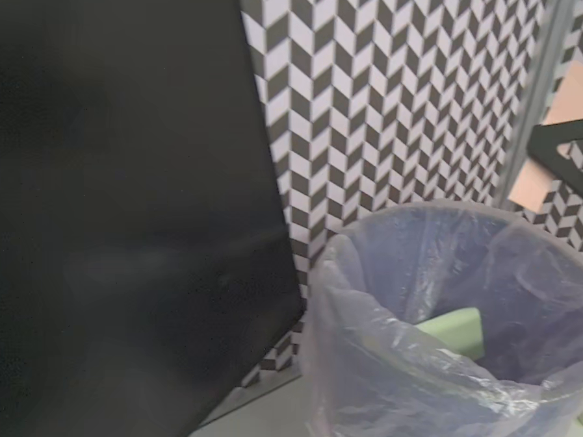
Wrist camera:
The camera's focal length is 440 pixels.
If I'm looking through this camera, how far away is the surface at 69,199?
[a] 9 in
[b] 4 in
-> a
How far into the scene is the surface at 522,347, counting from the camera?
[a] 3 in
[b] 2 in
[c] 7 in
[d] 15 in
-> d
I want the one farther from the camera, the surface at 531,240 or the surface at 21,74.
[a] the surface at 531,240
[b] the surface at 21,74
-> a
